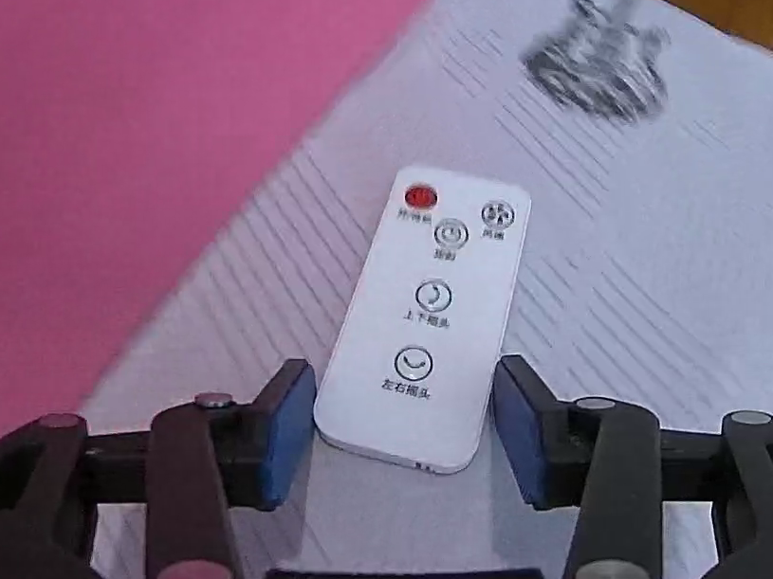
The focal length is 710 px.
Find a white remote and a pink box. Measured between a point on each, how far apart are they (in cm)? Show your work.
White remote: pixel (427, 318), depth ~ 17.6 cm
Pink box: pixel (81, 129), depth ~ 12.9 cm
Offset across the image ~ 8.2 cm
Depth offset = 17.6 - 12.9 = 4.7 cm
Total distance = sqrt(offset across the image**2 + depth offset**2) = sqrt(8.2**2 + 4.7**2) = 9.5 cm
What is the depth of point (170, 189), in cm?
16.5
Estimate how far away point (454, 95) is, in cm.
23.0
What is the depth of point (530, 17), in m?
0.256
